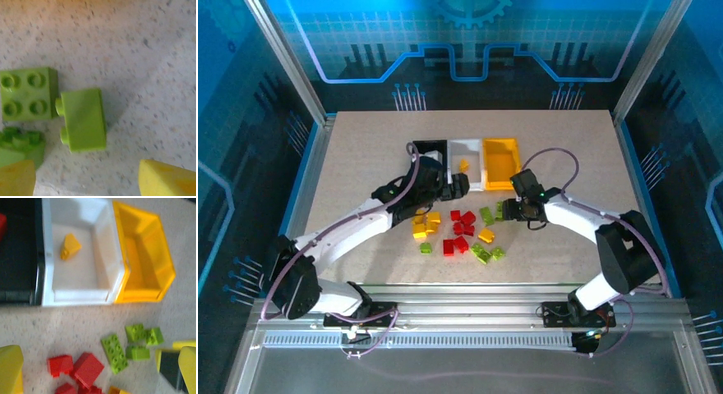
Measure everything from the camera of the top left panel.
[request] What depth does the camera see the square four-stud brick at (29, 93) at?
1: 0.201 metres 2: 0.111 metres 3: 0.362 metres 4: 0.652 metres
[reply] 2
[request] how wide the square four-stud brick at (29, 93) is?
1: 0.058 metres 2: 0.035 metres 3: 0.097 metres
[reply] 2
